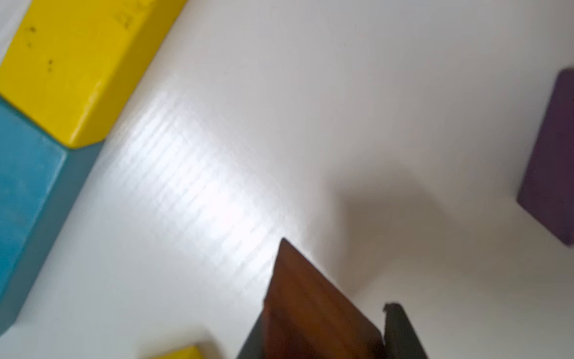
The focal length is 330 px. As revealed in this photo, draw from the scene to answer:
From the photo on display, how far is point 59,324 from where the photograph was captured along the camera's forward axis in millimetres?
143

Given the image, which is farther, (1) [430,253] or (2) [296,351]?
(1) [430,253]

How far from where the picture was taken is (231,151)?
4.38 inches

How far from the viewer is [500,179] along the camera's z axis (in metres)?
0.099

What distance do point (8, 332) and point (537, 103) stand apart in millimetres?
204

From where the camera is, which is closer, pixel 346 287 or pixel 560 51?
pixel 560 51

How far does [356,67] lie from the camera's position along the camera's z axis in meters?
0.096

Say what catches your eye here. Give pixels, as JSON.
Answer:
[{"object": "brown wedge", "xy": [319, 340]}]

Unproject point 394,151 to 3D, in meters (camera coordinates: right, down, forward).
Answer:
(0.035, -0.009, 0.102)

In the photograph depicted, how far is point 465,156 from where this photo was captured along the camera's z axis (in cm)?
9.9

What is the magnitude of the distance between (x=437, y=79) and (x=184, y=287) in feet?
0.362

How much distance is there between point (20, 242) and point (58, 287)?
2.5 centimetres

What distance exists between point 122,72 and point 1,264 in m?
0.075

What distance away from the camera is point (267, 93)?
10.3 centimetres

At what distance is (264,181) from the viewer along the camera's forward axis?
0.113m

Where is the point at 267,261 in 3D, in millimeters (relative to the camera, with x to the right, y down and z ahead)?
(-6, 26, 122)

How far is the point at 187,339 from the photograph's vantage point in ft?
0.450

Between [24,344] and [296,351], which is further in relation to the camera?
[24,344]
